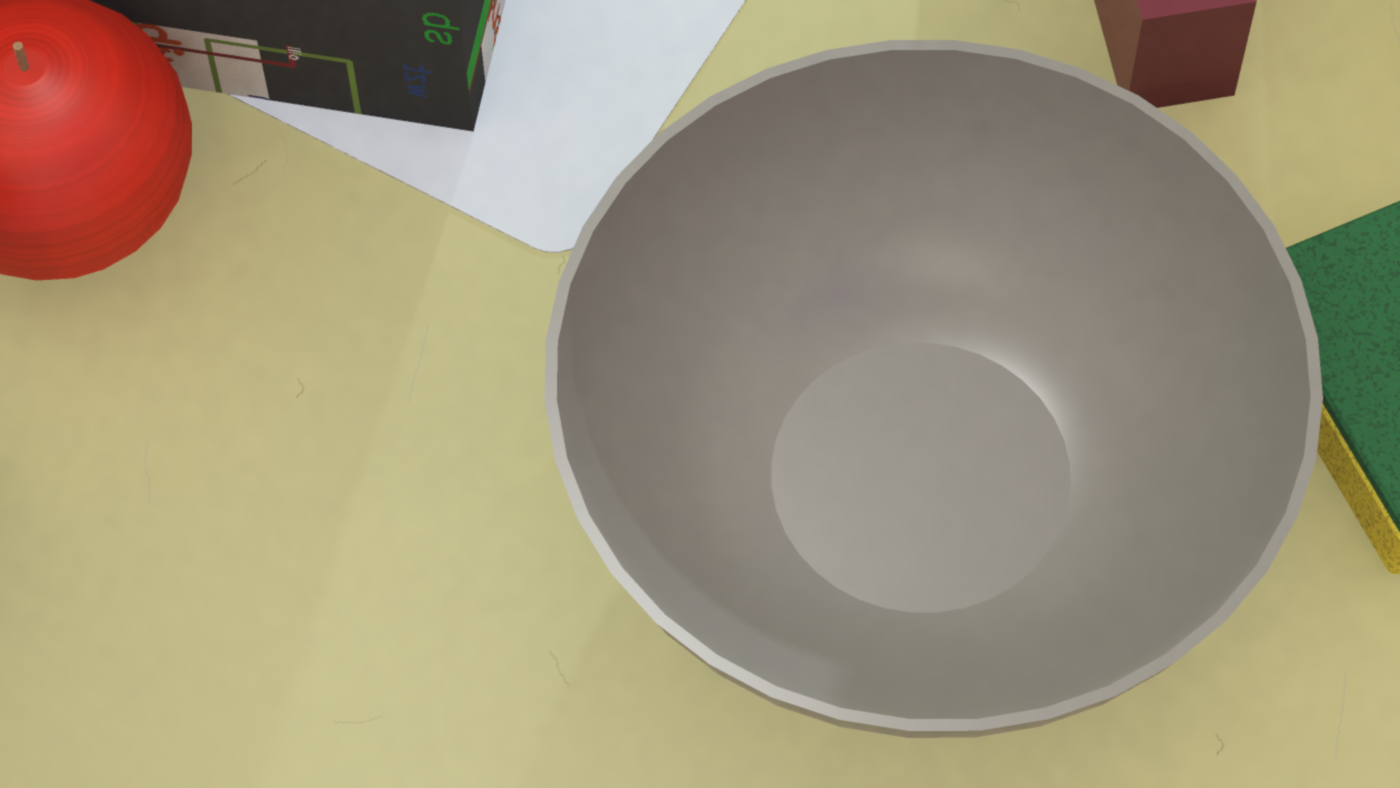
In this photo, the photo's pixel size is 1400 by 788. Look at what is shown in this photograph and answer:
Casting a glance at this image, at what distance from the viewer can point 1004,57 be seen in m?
0.943

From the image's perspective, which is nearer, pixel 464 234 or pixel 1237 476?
pixel 1237 476

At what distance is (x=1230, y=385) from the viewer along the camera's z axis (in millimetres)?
936

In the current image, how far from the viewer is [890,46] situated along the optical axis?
94.5cm

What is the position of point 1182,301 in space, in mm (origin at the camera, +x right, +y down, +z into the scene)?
(125, -24, 950)

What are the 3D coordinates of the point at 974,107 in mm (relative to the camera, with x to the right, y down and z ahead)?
(71, -75, 957)

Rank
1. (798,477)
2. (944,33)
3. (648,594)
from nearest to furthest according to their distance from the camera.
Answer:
1. (648,594)
2. (798,477)
3. (944,33)

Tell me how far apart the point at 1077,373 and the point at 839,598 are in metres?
0.090

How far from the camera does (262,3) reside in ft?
3.173

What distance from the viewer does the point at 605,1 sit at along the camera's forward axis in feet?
3.369

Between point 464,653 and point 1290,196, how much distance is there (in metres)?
0.258

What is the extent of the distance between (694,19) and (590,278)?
0.128 meters

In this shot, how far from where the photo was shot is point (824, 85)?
0.949m

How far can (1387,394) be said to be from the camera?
93.9 cm

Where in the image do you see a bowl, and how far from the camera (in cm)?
[933,387], 96.8 cm

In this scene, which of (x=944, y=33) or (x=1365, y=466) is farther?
(x=944, y=33)

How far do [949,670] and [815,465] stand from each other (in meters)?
0.069

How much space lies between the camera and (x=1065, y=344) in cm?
96.9
